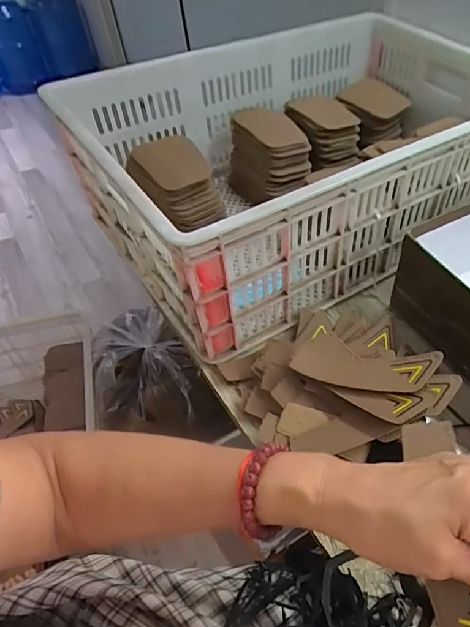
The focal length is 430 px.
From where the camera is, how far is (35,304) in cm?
170.3

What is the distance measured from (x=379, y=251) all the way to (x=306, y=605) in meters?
0.466

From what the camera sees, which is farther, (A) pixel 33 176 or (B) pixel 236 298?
(A) pixel 33 176

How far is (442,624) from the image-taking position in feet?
0.644

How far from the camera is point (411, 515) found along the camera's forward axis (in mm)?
181

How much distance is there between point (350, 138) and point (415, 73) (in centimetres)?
24.8

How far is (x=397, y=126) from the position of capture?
857 millimetres

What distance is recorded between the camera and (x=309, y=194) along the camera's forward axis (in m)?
0.467

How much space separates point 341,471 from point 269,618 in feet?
0.732

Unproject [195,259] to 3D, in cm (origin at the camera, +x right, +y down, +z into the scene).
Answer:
(-3.5, -4.7, 44.3)

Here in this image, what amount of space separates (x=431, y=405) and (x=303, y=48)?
2.372 ft

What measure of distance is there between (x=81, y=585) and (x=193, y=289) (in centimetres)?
28.8

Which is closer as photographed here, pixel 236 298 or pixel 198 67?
pixel 236 298

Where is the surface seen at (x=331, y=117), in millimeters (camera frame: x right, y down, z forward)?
(200, -382, 935)

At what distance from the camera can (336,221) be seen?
0.528 meters

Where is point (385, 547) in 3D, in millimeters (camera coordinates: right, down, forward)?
(73, 114, 186)

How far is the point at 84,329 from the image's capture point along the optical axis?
127.9 centimetres

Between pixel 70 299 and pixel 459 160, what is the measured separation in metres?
1.452

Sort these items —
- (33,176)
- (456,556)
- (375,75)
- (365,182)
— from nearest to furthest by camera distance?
(456,556) → (365,182) → (375,75) → (33,176)

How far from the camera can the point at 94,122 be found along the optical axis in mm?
779

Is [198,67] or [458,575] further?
[198,67]

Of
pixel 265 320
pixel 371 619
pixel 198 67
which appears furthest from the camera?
pixel 198 67

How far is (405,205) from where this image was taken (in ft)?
1.912
